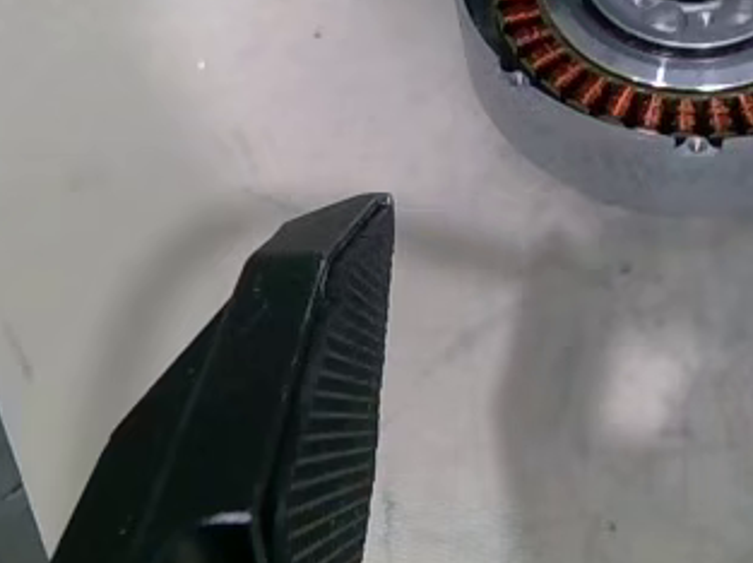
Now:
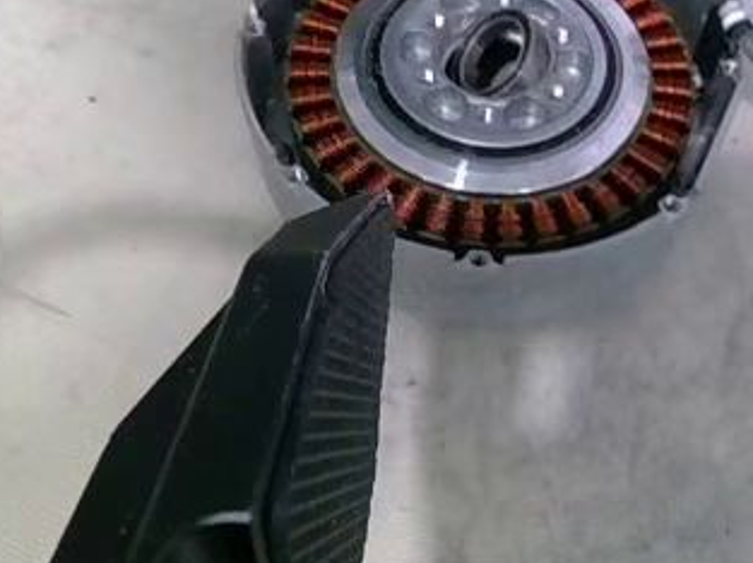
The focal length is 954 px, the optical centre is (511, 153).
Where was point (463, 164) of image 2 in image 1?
[669, 65]
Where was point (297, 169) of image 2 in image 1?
[518, 74]
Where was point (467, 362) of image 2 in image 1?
[678, 250]
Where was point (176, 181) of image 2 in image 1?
[397, 101]
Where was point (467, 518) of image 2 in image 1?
[690, 387]
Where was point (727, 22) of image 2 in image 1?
out of view
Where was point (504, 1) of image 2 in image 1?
out of view
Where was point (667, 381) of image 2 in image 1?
out of view
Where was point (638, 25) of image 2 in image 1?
out of view
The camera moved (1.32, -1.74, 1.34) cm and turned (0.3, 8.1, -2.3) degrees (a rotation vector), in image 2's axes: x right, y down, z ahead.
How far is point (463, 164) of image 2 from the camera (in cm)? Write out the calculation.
Match in image 1: (669, 65)
Lens distortion: small
Without the rotation = (669, 65) rotated by (-0.3, -8.1, 2.3) degrees = (536, 75)
Parallax in y = 75 − 164 = -89 px
Pixels from centre = 75 − 153 = -78 px
Depth = (focal length × move down − pixels from centre × move ahead) / parallax = (954 × (-1.74) − (-78) × 1.34) / (-89) = (-1659.96 − (-104.52)) / (-89) = -1555.44 / (-89) = 17.5 cm
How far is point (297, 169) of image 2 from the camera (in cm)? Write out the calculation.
Match in image 1: (518, 74)
Lens distortion: small
Without the rotation = (518, 74) rotated by (-0.3, -8.1, 2.3) degrees = (386, 76)
Parallax in y = 76 − 169 = -93 px
Pixels from centre = 76 − 153 = -77 px
Depth = (focal length × move down − pixels from centre × move ahead) / parallax = (954 × (-1.74) − (-77) × 1.34) / (-93) = (-1659.96 − (-103.18)) / (-93) = -1556.78 / (-93) = 16.7 cm
